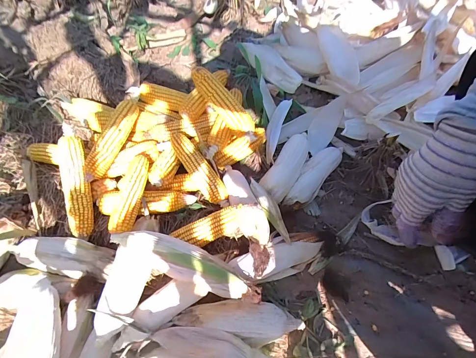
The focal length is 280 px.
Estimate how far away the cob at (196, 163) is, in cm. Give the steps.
Edge pixels: (174, 132), (221, 202)
True size ≈ 18.2 cm
Size in the image = sqrt((221 - 174)^2 + (202 - 132)^2) = 84 px
Distance = focal length * true size / size in the image = 280 * 18.2 / 84 = 60.7 cm
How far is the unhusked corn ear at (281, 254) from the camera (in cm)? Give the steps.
Edge pixels: (241, 276), (319, 237)
True size ≈ 17.1 cm
Size in the image = sqrt((319 - 241)^2 + (276 - 237)^2) = 87 px
Distance = focal length * true size / size in the image = 280 * 17.1 / 87 = 55.0 cm
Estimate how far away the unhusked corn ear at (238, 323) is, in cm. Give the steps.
Edge pixels: (173, 318), (304, 328)
True size ≈ 23.9 cm
Size in the image = sqrt((304 - 173)^2 + (328 - 318)^2) = 131 px
Distance = focal length * true size / size in the image = 280 * 23.9 / 131 = 51.1 cm
